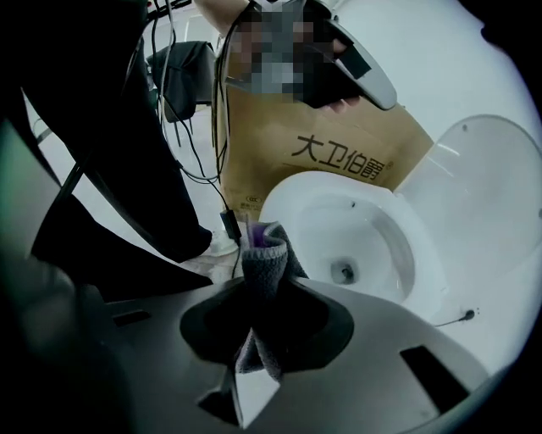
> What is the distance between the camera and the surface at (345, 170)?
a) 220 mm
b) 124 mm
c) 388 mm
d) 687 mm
c
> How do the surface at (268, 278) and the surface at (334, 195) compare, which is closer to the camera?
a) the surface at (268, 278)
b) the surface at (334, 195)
a
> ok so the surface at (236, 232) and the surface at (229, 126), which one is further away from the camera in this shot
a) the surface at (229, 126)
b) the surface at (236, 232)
b
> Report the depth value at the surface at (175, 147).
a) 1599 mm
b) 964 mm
b
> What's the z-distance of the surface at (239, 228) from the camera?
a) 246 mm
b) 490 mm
b
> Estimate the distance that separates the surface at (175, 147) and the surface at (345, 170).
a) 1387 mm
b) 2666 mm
a
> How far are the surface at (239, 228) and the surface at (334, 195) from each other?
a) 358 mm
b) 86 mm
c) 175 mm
a
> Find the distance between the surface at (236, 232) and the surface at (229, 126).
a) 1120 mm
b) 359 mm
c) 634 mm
b
